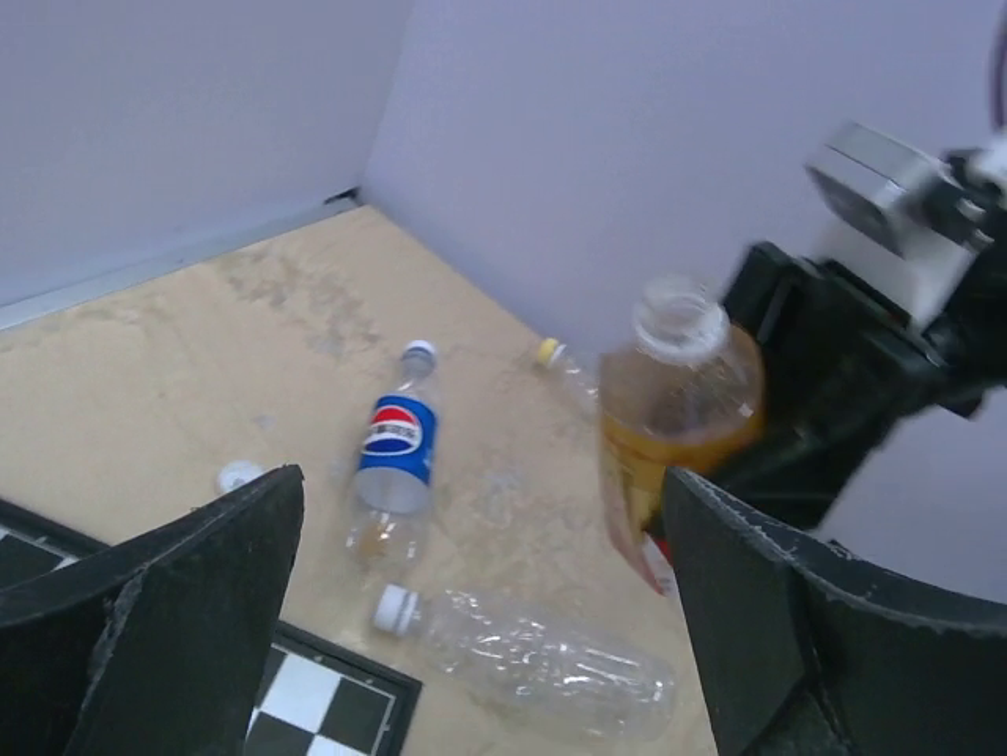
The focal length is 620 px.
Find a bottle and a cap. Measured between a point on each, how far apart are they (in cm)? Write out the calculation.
Bottle: at (532, 660), depth ~ 46.0 cm
Cap: at (394, 615), depth ~ 41.3 cm
Gap in the image plane ~ 10.9 cm
Depth gap = 46.0 - 41.3 = 4.7 cm
Total distance = sqrt(gap in the image plane**2 + depth gap**2) = sqrt(10.9**2 + 4.7**2) = 11.9 cm
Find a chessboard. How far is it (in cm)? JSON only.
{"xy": [326, 701], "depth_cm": 36.5}
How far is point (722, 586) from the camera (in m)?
0.11
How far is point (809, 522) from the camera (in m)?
0.28
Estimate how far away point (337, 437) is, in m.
0.52
